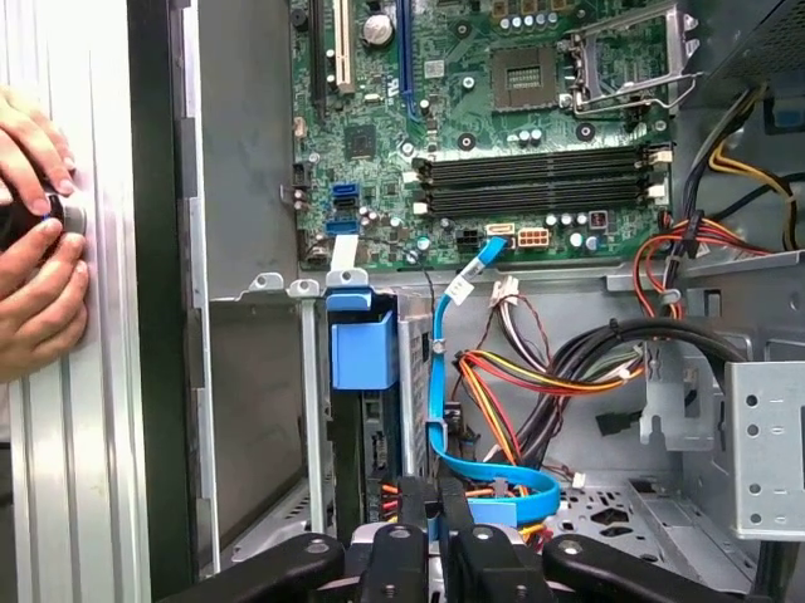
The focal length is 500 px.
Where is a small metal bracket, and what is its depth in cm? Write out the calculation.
Pixel: (764, 390)
Opposite edges: (765, 362), (765, 539)
Apparent size = 539 - 362 = 177 px
True size ≈ 6.0 cm
Depth = focal length * true size / apparent size = 500 * 6.0 / 177 = 16.9 cm
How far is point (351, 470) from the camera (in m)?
0.202
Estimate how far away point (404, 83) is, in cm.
32.6
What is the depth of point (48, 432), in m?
0.408
